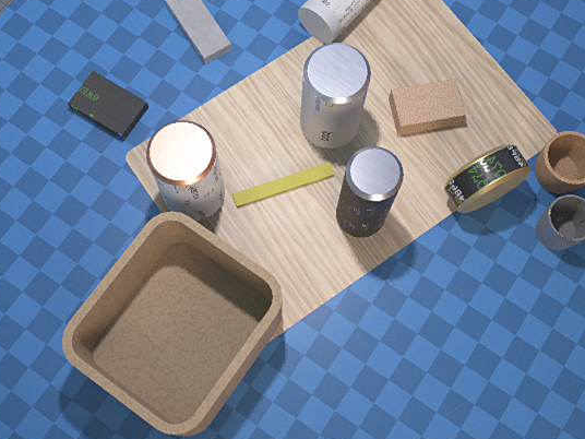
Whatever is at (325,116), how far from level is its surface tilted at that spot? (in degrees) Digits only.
90
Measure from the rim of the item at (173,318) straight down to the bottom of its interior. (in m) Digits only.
0.079
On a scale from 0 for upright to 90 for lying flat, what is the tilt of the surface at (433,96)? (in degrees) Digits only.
90
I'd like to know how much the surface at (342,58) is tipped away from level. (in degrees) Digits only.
0
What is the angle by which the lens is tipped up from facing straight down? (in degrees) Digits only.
17
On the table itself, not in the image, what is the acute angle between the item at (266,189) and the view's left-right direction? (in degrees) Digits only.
20
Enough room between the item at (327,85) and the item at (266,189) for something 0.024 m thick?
No.
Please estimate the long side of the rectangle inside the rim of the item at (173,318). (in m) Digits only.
0.155
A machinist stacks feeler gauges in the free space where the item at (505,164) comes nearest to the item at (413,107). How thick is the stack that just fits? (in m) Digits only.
0.059
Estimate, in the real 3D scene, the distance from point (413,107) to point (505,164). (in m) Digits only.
0.131
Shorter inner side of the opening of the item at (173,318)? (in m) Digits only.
0.135
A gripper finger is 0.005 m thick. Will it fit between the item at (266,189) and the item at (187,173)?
Yes.
